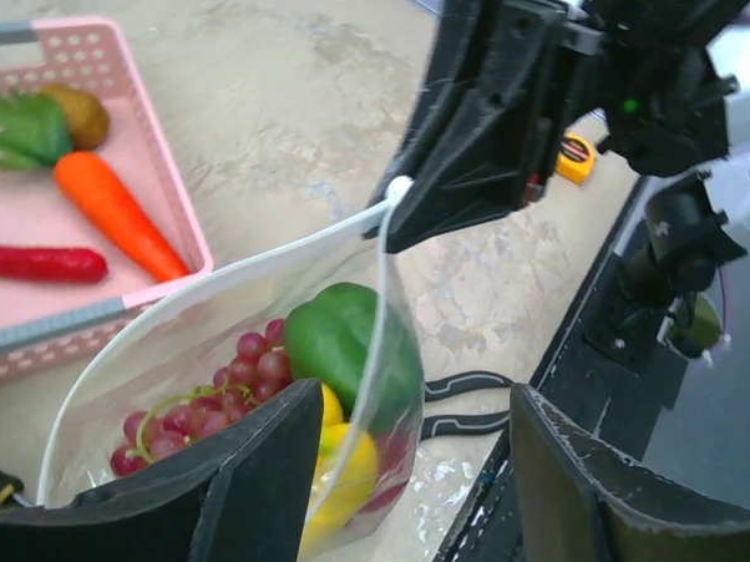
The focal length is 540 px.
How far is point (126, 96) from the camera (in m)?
0.537
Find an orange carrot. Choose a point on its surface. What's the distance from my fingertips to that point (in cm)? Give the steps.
Where the fingertips would meet: pixel (415, 390), depth ~ 14.8 cm
Orange carrot: pixel (91, 186), depth ~ 44.5 cm
Forward = object depth - fingertip depth = 44.5 - 14.8 = 29.7 cm
Right of the fingertips ~ -28.5 cm
Down from the fingertips ~ -12.1 cm
Straight-line distance = sqrt(forward**2 + right**2 + down**2) = sqrt(29.7**2 + (-28.5)**2 + (-12.1)**2) = 42.9 cm
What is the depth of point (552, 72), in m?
0.243
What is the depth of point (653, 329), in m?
0.563
